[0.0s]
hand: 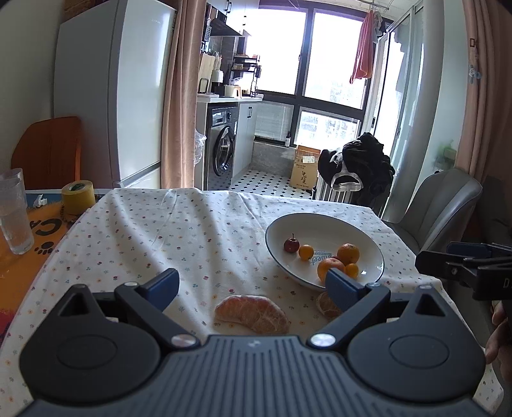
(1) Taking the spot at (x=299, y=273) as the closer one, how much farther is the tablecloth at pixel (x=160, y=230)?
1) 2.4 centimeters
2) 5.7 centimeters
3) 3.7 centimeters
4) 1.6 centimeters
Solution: 2)
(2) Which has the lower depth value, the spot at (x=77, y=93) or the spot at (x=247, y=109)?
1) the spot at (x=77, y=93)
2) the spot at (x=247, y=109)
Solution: 1)
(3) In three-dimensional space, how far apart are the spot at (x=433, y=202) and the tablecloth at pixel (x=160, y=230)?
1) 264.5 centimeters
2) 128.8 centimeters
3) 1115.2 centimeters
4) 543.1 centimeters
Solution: 2)
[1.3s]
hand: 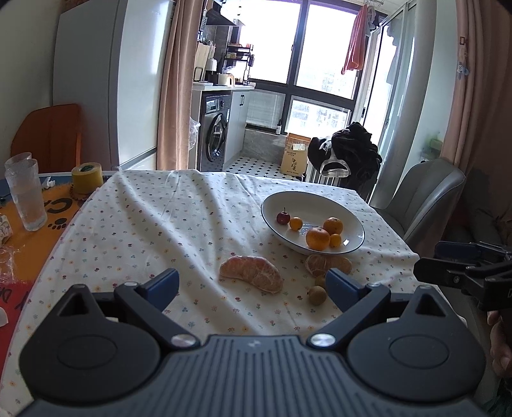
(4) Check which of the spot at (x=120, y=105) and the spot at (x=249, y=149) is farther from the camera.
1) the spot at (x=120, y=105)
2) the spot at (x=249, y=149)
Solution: 2)
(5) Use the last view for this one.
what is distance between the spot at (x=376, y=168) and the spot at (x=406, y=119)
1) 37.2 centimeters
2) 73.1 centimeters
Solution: 1)
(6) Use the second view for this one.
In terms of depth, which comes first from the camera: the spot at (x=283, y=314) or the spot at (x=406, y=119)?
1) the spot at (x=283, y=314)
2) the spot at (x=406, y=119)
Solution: 1)
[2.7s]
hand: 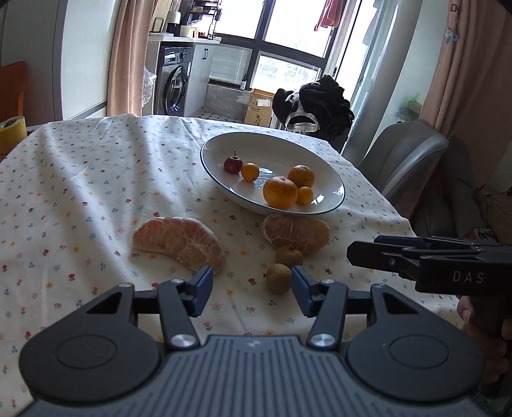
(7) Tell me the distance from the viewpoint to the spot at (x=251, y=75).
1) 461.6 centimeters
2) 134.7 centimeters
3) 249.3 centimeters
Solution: 3)
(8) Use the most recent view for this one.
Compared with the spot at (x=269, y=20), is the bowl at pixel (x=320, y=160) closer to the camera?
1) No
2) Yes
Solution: 2)
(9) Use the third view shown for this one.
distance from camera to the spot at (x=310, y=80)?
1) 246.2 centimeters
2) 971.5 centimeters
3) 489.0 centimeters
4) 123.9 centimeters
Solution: 1)
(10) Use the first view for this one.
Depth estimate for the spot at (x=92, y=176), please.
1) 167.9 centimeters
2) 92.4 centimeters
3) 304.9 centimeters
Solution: 2)
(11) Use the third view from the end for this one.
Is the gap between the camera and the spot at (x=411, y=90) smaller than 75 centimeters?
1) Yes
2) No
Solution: 2)
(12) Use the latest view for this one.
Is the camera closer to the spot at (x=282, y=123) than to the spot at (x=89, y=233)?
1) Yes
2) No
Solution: 2)
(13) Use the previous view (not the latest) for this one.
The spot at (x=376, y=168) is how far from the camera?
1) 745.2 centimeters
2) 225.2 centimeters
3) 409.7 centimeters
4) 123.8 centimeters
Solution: 4)
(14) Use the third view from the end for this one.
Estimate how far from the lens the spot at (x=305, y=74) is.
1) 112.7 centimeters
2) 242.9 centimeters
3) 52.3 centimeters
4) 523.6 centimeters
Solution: 2)
